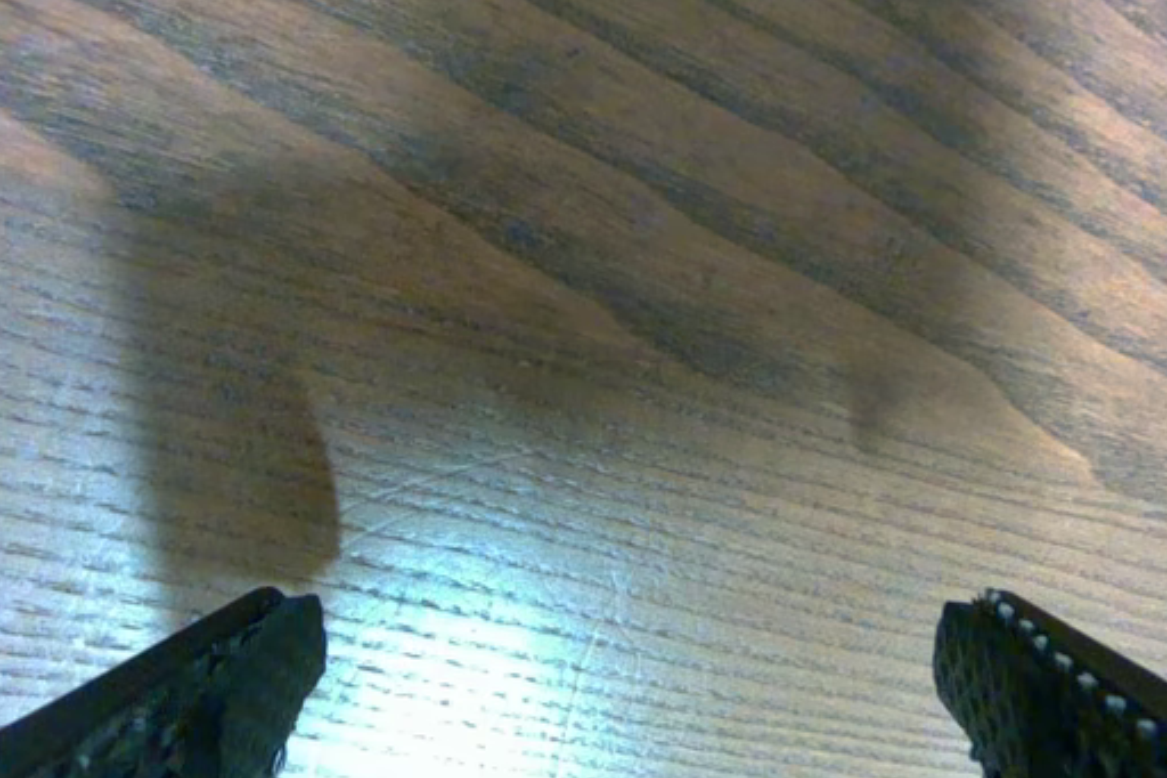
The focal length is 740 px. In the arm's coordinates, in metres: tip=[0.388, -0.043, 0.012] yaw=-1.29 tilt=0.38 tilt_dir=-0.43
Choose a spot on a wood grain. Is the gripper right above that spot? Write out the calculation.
Wood grain: pixel (655, 313)
Going straight down, the gripper lands at: (596, 566)
Error right in the picture ≈ 0.009 m
Error up in the picture ≈ 0.039 m
Picture right, in the arm's axes = (cos(yaw), sin(yaw)) = (cos(-1.29), sin(-1.29)) = (0.277, -0.961)
Picture up, in the arm's axes = (-sin(yaw), cos(yaw)) = (0.961, 0.277)
Move = error right * picture right + error up * picture up = 0.009 * (0.277, -0.961) + 0.039 * (0.961, 0.277) = (0.040, 0.002) m
New position = tip + move = (0.388, -0.043) + (0.040, 0.002) = (0.428, -0.041) m
Distance to move = sqrt(0.040^2 + 0.002^2) = 0.040 m
Lined up (within 0.02 m)? 0.040 >= 0.02, so no
